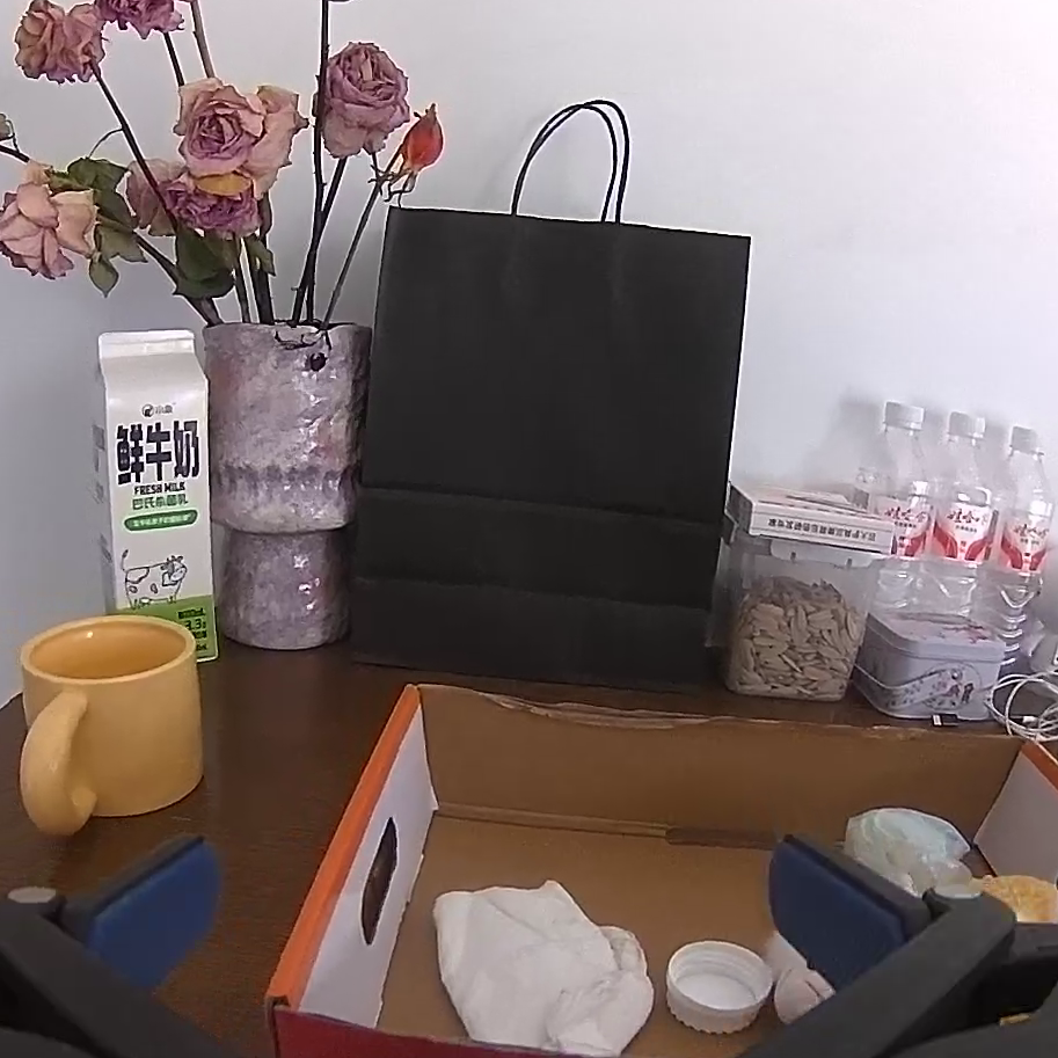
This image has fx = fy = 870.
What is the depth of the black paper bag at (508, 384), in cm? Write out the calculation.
Real size ≈ 24.6 cm
Endpoints: (371, 372), (734, 405)
Size in pixels = √((734 − 371)² + (405 − 372)²) = 364 px
Depth = focal length × real size / size in pixels = 870 × 24.6 / 364 = 58.8 cm
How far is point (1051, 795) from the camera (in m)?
0.358
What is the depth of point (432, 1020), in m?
0.292
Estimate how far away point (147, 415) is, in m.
0.523
